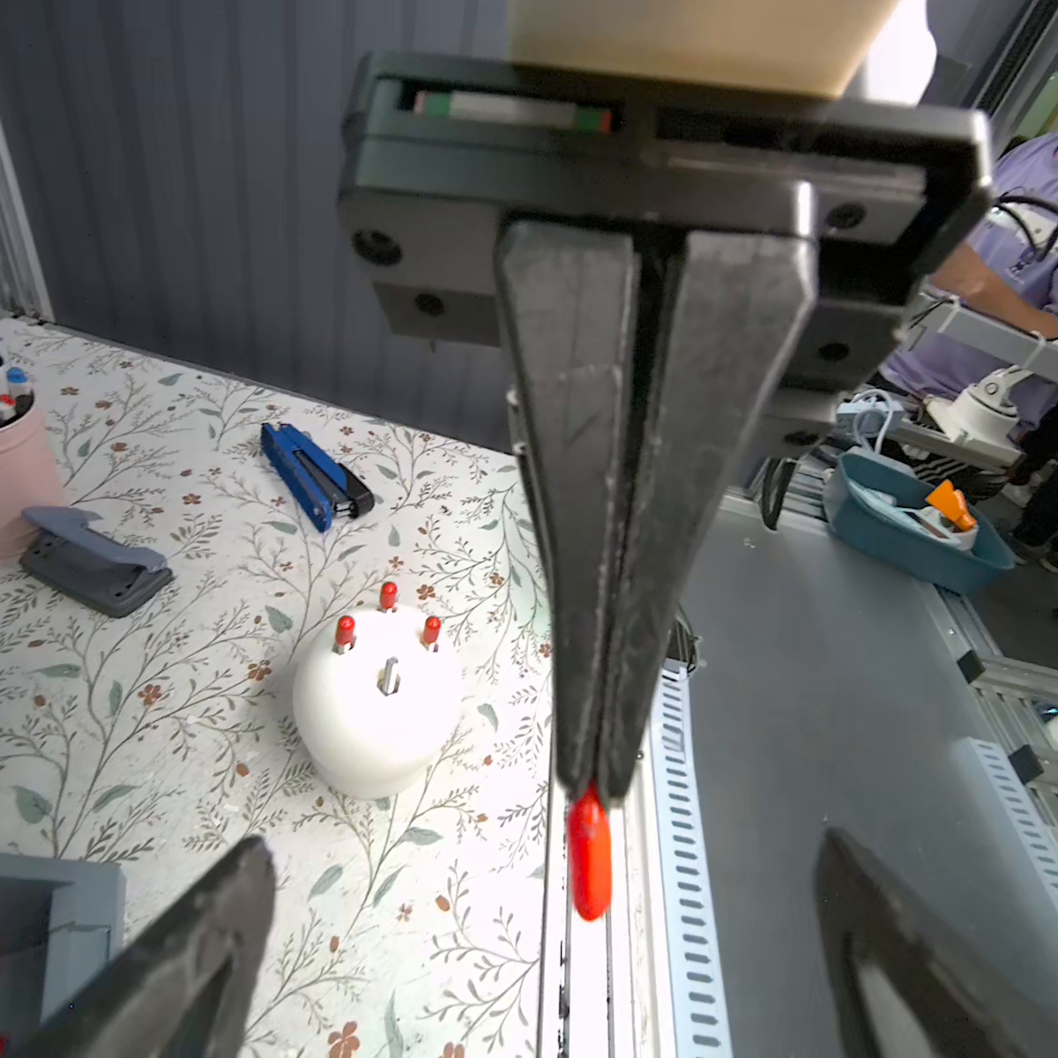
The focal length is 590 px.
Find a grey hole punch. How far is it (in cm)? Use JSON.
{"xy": [107, 575], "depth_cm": 49.5}
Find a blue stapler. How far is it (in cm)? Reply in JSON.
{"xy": [331, 490], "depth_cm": 62.4}
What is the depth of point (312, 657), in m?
0.40
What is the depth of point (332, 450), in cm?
70.2
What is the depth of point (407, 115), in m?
0.09
